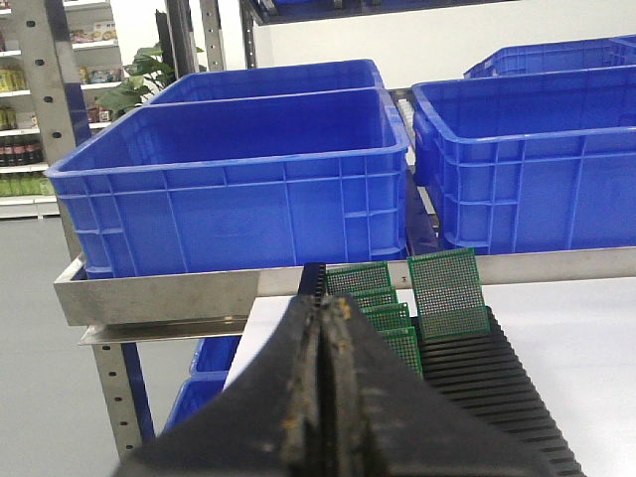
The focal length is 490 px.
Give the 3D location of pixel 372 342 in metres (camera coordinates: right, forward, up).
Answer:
(0.010, 0.088, -0.022)

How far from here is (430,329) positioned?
1.441ft

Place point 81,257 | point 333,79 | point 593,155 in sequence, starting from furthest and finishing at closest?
point 333,79 > point 81,257 > point 593,155

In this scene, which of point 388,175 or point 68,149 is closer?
point 388,175

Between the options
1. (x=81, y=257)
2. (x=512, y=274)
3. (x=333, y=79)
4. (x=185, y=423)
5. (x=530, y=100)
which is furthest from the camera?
(x=333, y=79)

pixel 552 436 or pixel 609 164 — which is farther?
pixel 609 164

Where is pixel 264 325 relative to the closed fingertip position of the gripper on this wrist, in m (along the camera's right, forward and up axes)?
(-0.059, 0.427, -0.086)

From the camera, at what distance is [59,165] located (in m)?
0.571

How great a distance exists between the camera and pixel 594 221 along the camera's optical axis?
0.574 m

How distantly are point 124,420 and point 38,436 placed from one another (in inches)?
35.99

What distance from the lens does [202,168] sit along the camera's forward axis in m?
0.544

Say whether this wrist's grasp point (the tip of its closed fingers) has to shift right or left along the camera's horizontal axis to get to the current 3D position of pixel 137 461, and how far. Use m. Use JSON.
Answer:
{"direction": "left", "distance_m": 0.019}

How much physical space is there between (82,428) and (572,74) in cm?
159.7

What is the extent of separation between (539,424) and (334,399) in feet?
0.952

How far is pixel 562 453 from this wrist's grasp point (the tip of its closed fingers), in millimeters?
265

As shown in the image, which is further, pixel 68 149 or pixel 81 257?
pixel 68 149

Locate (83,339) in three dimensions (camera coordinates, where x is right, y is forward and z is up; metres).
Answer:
(-0.308, 0.649, -0.159)

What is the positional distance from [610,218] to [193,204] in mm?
483

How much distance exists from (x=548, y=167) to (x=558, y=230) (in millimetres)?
84

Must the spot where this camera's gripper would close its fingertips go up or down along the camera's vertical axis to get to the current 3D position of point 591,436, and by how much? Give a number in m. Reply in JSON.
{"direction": "down", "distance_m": 0.127}

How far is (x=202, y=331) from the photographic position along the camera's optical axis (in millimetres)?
636

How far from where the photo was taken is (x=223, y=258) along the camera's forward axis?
1.974 ft

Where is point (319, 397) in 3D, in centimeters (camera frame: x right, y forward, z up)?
(0.0, 10.2, -3.7)

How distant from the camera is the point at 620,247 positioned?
0.582 meters

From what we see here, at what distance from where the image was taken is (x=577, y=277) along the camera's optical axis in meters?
0.589

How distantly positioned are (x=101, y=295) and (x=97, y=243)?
69 mm

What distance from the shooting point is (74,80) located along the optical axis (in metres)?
0.708
